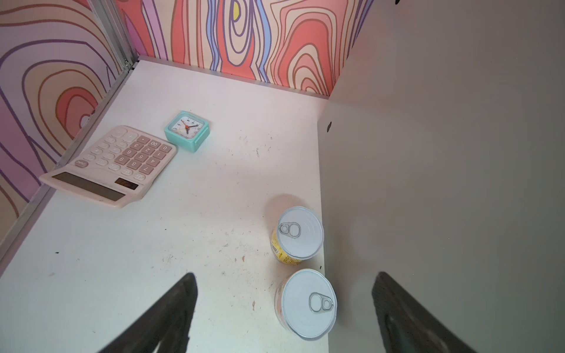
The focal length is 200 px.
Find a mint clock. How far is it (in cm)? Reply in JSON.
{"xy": [187, 131], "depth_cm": 38.5}
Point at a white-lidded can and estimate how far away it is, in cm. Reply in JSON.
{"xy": [305, 296], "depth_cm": 26.0}
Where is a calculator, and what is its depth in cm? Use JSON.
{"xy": [112, 173], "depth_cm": 31.7}
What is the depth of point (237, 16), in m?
0.445
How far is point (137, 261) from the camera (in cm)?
29.1
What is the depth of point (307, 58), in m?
0.513
